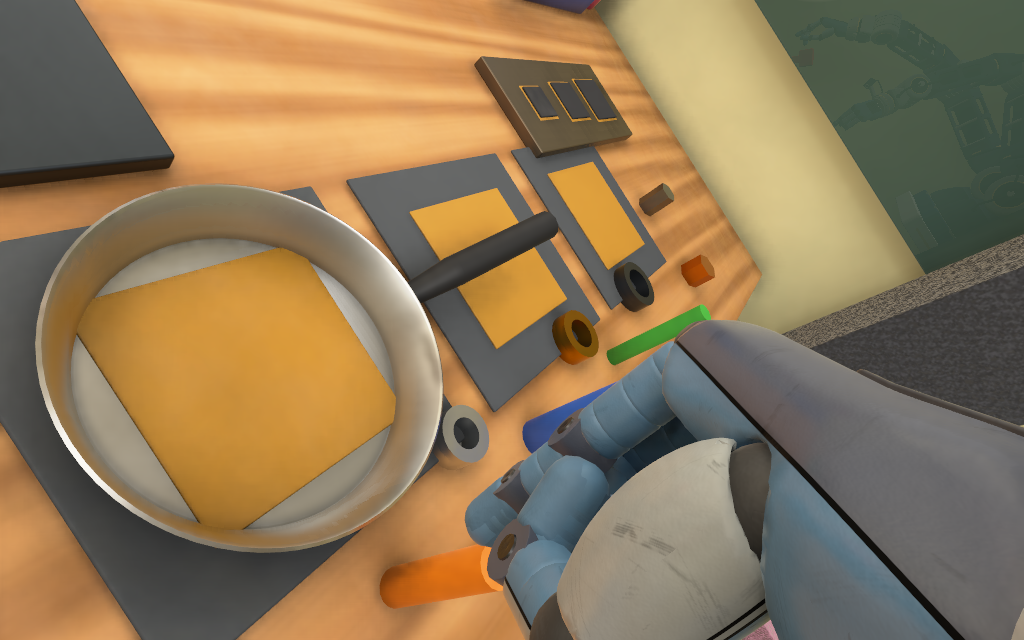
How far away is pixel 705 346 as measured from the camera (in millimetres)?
105

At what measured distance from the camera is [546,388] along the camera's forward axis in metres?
0.43

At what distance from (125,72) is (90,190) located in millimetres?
84

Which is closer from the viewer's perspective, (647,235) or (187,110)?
(187,110)

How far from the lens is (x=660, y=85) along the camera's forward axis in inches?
38.27

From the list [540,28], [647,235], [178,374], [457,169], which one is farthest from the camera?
[540,28]

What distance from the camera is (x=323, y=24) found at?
43.4 centimetres

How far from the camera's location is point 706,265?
716mm

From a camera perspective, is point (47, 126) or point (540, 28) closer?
point (47, 126)

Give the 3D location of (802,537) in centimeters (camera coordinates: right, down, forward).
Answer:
(3.3, 2.4, 6.1)

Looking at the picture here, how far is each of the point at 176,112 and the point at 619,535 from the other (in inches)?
13.53

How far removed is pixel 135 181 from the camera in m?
0.28

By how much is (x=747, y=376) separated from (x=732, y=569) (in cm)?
3.1

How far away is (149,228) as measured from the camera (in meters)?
0.25

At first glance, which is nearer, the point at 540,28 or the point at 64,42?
the point at 64,42

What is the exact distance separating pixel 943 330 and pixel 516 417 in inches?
26.17

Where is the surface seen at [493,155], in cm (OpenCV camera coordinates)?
(-1.8, -15.6, 51.8)

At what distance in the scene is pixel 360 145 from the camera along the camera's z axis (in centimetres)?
40.3

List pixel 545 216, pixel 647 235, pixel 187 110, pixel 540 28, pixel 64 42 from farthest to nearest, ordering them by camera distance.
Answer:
pixel 540 28
pixel 647 235
pixel 545 216
pixel 187 110
pixel 64 42

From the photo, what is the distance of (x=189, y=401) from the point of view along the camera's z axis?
245 millimetres

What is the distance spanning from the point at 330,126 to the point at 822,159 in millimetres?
813

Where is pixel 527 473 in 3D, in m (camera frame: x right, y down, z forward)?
(0.004, 0.038, 0.137)

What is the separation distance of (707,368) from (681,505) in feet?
0.10
